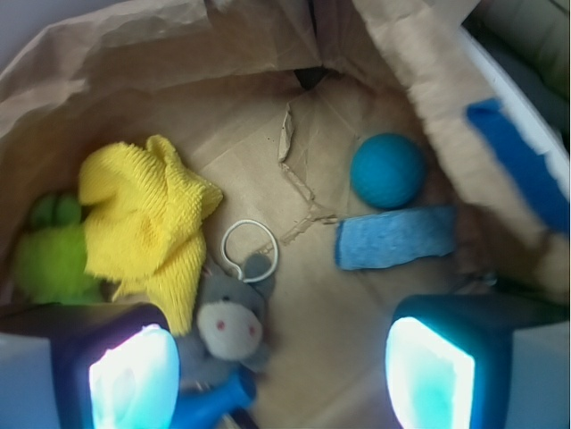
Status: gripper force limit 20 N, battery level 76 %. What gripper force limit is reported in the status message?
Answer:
The reported gripper force limit is 20 N.
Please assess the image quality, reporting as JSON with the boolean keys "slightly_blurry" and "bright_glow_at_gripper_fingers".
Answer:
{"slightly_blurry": true, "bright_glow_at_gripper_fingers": true}
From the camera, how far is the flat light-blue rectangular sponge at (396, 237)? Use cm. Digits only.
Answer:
15.0
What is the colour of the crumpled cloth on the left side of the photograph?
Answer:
Bright yellow
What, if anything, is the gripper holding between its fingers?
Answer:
The gripper is not holding anything between its fingers.
